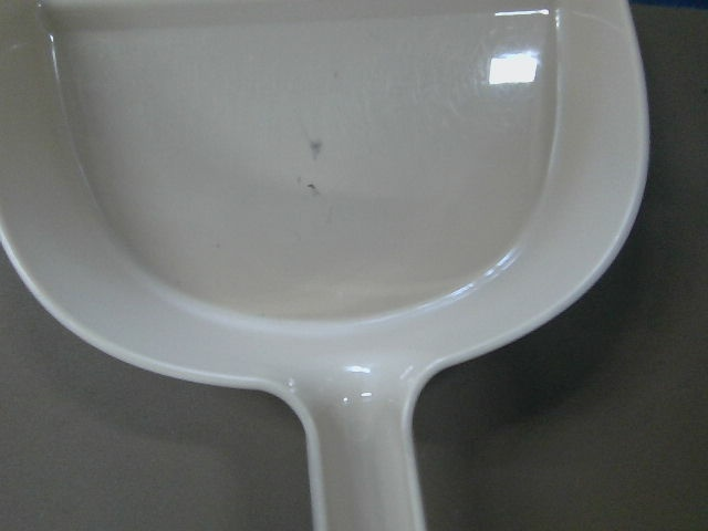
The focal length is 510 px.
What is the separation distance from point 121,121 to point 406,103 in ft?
0.380

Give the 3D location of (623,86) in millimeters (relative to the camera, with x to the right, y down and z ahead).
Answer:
(111, -75, 212)

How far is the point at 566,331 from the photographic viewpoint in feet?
0.697

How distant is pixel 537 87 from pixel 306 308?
134mm

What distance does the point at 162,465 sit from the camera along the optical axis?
0.199 meters

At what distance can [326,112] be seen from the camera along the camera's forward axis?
0.694 feet

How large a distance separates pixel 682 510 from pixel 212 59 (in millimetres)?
267

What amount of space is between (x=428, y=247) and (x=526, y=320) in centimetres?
4.7

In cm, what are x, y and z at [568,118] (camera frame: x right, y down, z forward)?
(8.9, -6.3, 21.5)

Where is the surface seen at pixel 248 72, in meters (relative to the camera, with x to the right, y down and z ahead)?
(-0.043, -0.080, 0.210)

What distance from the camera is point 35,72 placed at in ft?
0.674

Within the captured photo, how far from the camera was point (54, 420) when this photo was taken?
19.8cm

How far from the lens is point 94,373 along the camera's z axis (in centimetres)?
20.0

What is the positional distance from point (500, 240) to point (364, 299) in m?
0.061

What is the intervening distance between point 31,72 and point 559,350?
0.242 metres

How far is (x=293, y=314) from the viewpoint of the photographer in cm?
20.4

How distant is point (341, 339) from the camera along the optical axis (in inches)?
7.73

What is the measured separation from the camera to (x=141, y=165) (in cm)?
20.5
